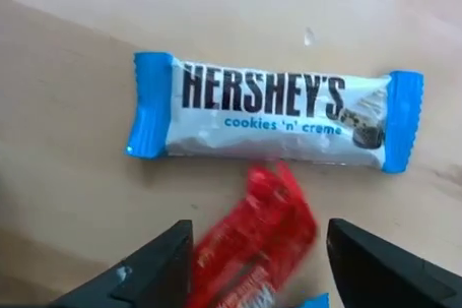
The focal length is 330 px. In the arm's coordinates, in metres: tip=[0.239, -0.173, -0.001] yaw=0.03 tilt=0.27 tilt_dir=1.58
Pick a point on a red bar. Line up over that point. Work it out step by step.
Red bar: pixel (250, 253)
Where the gripper would land: (270, 236)
Gap right in the picture ≈ -0.007 m
Gap up in the picture ≈ -0.005 m
Picture right, in the arm's axes = (cos(yaw), sin(yaw)) = (cos(0.03), sin(0.03)) = (1.000, 0.030)
Picture up, in the arm's axes = (-sin(yaw), cos(yaw)) = (-0.030, 1.000)
Move = gap right * picture right + gap up * picture up = -0.007 * (1.000, 0.030) + (-0.005) * (-0.030, 1.000) = (-0.007, -0.005) m
New position = tip + move = (0.239, -0.173) + (-0.007, -0.005) = (0.232, -0.178) m
Distance to move = sqrt((-0.007)^2 + (-0.005)^2) = 0.009 m
Lined up before moving (within 0.02 m)? 0.009 < 0.02, so yes
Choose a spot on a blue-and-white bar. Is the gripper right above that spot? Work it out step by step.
Blue-and-white bar: pixel (272, 107)
Where the gripper would land: (270, 236)
Gap right in the picture ≈ 0.000 m
Gap up in the picture ≈ 0.041 m
Picture right, in the arm's axes = (cos(yaw), sin(yaw)) = (cos(0.03), sin(0.03)) = (1.000, 0.030)
Picture up, in the arm's axes = (-sin(yaw), cos(yaw)) = (-0.030, 1.000)
Move = gap right * picture right + gap up * picture up = 0.000 * (1.000, 0.030) + 0.041 * (-0.030, 1.000) = (-0.001, 0.041) m
New position = tip + move = (0.239, -0.173) + (-0.001, 0.041) = (0.238, -0.132) m
Distance to move = sqrt((-0.001)^2 + 0.041^2) = 0.041 m
Lined up (within 0.02 m)? 0.041 >= 0.02, so no
